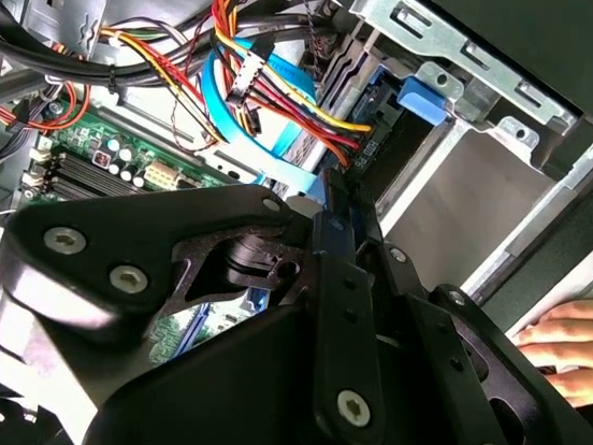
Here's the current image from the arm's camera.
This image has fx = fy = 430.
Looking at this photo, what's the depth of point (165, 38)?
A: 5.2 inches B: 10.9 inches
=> B
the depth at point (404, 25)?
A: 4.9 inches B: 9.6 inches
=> A
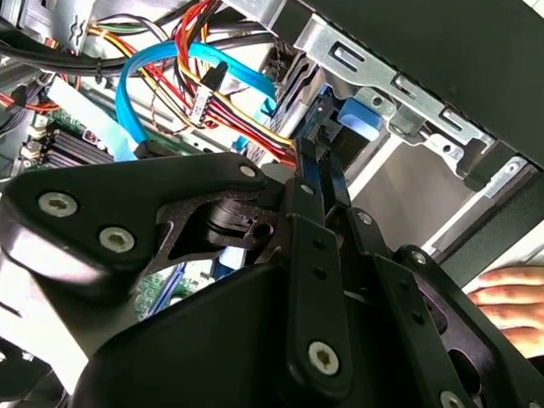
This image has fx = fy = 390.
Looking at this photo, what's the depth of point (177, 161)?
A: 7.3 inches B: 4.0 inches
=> B
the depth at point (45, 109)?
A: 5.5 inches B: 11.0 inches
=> B
